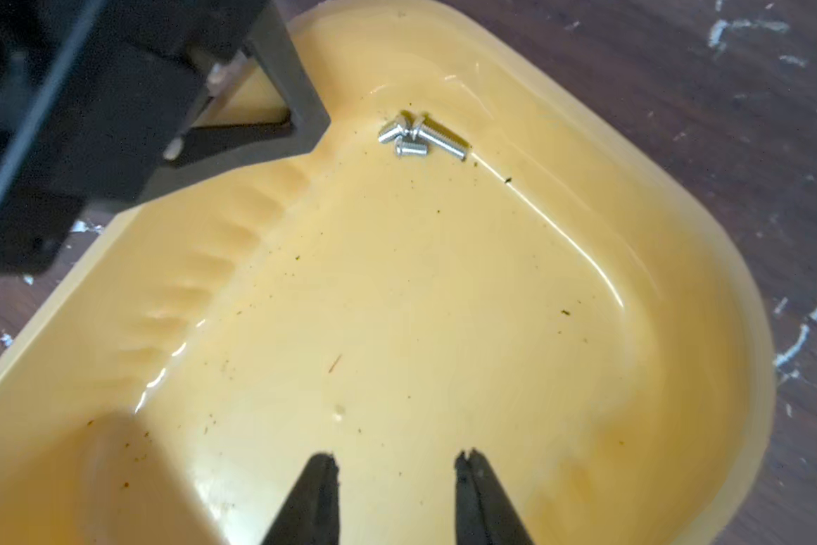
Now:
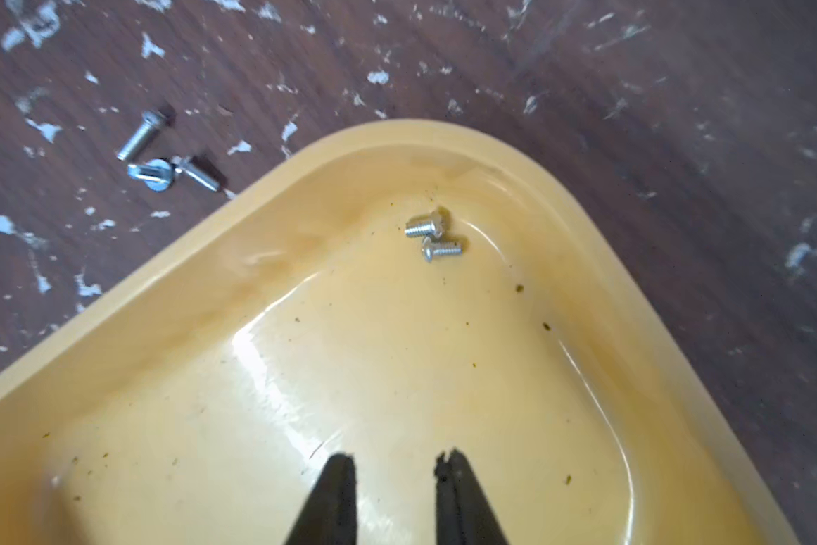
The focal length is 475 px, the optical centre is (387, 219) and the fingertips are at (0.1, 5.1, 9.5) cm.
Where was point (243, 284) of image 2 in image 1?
[241, 233]
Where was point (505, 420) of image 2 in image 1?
[492, 284]
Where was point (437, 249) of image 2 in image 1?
[407, 148]
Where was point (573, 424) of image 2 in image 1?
[547, 267]
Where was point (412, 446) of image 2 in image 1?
[414, 333]
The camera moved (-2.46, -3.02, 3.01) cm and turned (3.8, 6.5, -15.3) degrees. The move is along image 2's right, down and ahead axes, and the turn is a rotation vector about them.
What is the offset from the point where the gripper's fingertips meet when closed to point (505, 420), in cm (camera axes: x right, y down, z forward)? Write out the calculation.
Match in image 1: (492, 284)
Lens distortion: small, but non-square pixels can throw off triangulation
Depth by eye ≈ 16.3 cm
Right of the camera ≈ 4.1 cm
Down from the camera ≈ 6.4 cm
From the fingertips = (right, down, depth) - fingertips = (4.1, 6.4, 16.3) - (0.1, 5.1, 9.5) = (4.0, 1.3, 6.8) cm
Would closing now pinch that exact spot? no
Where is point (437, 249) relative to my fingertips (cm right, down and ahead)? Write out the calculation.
Match in image 1: (407, 148)
Lens distortion: small, but non-square pixels can throw off triangulation
Depth by eye ≈ 16.8 cm
Right of the camera = (x - centre x) · depth / focal length = (437 - 387) · 16.8 / 475 = 1.8 cm
Down from the camera = (y - centre y) · depth / focal length = (249 - 219) · 16.8 / 475 = 1.1 cm
From the fingertips = (right, down, depth) - fingertips = (1.8, 1.1, 16.8) - (0.1, 5.1, 9.5) = (1.7, -4.0, 7.3) cm
Would closing now pinch that exact spot? no
